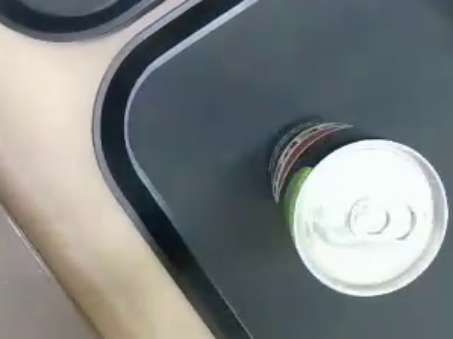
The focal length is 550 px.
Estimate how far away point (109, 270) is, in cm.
30.4
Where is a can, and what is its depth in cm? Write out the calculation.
Location: (361, 200)
Edge pixels: (325, 283), (378, 140)
Size in the image = √((378 - 325)² + (283 - 140)²) = 153 px
Real size ≈ 5.0 cm
Distance = focal length · real size / size in the image = 550 · 5.0 / 153 = 18.0 cm
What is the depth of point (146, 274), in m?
0.304
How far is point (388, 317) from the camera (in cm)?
30.8
